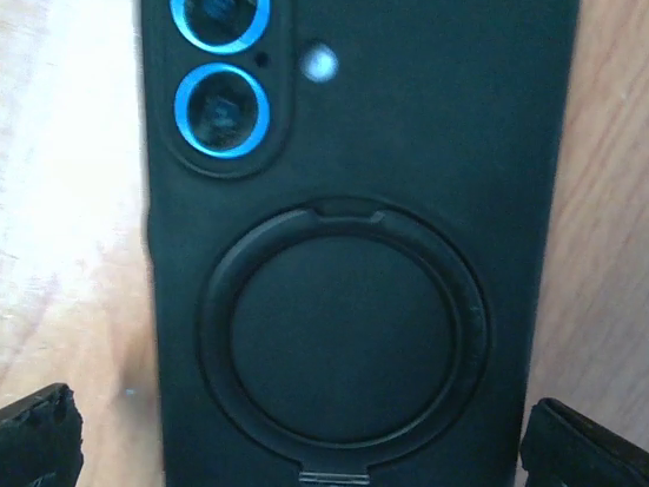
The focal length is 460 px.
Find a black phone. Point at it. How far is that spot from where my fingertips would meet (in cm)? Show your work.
Where the fingertips would meet: at (304, 408), depth: about 9.6 cm
Black phone: at (353, 129), depth: about 8.2 cm
Forward = object depth - fingertip depth = 8.2 - 9.6 = -1.4 cm
Right of the fingertips: about 0.9 cm
Down from the fingertips: about -5.4 cm
Distance = sqrt(forward^2 + right^2 + down^2) = sqrt((-1.4)^2 + 0.9^2 + (-5.4)^2) = 5.7 cm
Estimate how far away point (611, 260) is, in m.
0.095
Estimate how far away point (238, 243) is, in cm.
8.7
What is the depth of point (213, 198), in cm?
8.7
